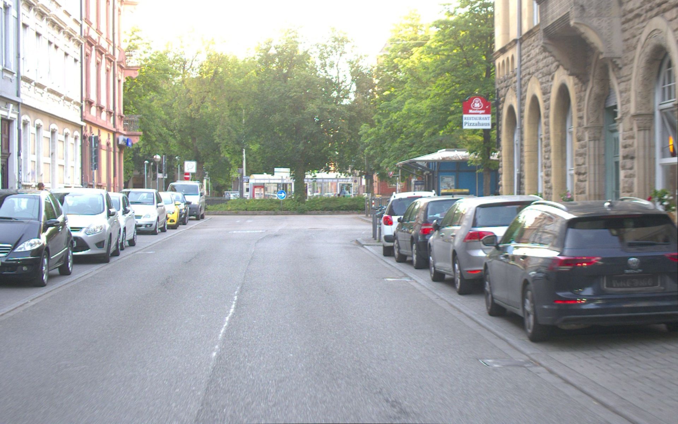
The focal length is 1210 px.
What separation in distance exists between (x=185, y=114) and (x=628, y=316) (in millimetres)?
69750

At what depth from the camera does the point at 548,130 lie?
31.0 meters

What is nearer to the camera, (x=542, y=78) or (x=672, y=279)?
(x=672, y=279)

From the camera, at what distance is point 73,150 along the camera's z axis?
4885 centimetres

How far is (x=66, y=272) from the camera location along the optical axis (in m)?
23.2

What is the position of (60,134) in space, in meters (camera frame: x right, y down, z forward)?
(-10.41, -2.73, 45.54)

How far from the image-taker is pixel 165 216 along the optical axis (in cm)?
4195

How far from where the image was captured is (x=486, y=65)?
48.7 metres

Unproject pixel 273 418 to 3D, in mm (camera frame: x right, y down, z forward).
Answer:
(-448, 1475, 8532)

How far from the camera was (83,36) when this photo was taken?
166 feet

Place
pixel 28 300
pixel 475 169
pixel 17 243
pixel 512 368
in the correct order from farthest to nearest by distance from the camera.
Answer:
pixel 475 169, pixel 17 243, pixel 28 300, pixel 512 368

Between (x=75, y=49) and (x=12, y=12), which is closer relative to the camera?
(x=12, y=12)

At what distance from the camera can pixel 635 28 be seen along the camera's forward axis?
2189cm

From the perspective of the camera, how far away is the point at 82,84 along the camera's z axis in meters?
51.0

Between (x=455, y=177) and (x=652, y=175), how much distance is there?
31921mm

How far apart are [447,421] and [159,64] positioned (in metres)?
64.7

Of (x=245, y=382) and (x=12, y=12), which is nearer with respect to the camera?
(x=245, y=382)

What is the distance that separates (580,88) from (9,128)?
18788 mm

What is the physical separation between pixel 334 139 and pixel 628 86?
183 feet

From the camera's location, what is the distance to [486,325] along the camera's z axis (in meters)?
14.7

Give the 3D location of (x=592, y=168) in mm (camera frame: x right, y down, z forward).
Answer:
(5313, -804, 25175)

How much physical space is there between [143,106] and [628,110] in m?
51.1

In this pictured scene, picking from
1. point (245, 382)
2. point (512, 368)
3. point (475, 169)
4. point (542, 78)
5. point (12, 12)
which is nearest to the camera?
point (245, 382)
